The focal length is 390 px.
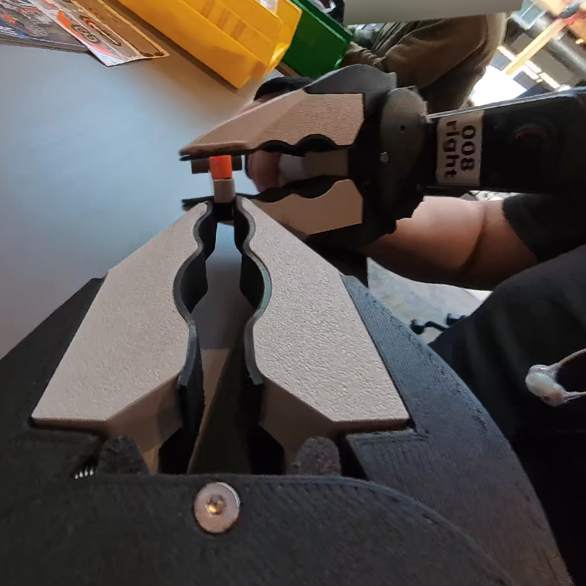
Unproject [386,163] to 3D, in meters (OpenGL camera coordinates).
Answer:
(0.048, 0.072, -0.212)

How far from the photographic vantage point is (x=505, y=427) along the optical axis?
0.902ft

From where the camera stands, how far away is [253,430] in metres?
0.20

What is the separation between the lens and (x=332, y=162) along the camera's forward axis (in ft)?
0.72

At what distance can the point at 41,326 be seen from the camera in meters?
0.08

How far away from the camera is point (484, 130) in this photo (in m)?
0.21

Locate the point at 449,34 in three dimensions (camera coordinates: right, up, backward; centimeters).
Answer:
(37.4, 64.0, -94.1)

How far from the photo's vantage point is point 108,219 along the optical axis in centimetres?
22.5

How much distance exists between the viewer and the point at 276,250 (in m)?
0.10

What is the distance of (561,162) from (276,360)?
0.17m

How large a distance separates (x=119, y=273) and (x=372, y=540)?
0.241ft

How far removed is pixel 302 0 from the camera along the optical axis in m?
0.83

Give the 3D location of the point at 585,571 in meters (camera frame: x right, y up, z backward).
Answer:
(0.130, -0.125, -0.226)

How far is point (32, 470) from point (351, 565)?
46 millimetres

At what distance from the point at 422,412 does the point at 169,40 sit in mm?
554

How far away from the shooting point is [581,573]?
0.744 ft
